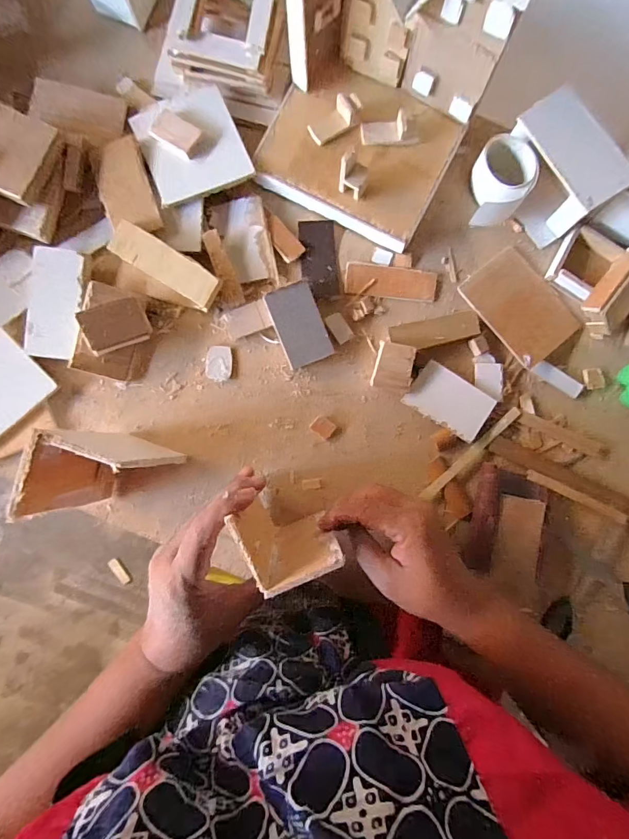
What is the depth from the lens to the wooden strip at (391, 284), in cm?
42.6
